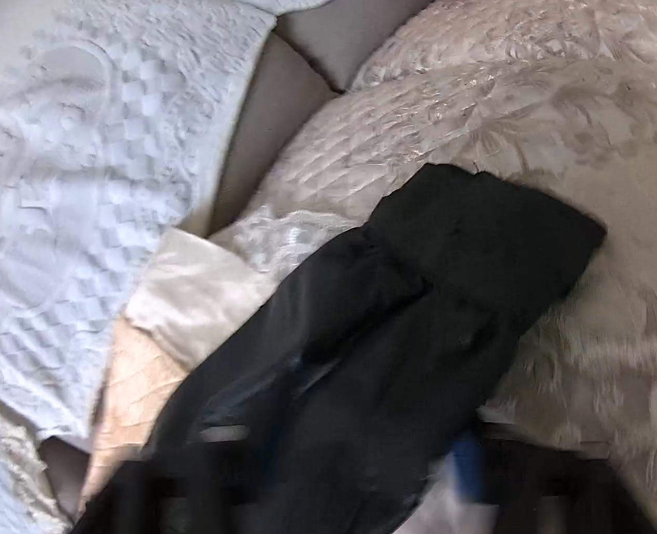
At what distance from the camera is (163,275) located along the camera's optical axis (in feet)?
0.927

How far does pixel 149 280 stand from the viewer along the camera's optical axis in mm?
303

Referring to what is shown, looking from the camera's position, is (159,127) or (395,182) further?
(159,127)

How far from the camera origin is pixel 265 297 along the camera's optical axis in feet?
0.782

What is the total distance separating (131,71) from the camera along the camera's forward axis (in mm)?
303

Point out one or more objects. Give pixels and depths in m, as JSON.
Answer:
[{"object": "cream brocade bedspread", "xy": [622, 201], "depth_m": 0.105}]

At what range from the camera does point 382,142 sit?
264mm

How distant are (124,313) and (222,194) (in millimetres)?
187

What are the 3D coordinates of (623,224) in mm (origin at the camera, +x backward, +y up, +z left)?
(-101, 23, -134)

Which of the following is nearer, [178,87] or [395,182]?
[395,182]

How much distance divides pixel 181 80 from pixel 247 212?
20.2 cm

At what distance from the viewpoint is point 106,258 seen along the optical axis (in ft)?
1.075

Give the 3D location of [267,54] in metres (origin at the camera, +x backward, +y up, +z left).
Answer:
(-0.373, 0.295, 0.091)

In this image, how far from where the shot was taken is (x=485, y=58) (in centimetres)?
23.3

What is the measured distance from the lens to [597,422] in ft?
0.254

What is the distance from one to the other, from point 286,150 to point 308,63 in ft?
0.504

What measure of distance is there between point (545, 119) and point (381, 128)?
15.4 cm

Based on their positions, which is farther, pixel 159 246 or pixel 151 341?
pixel 159 246
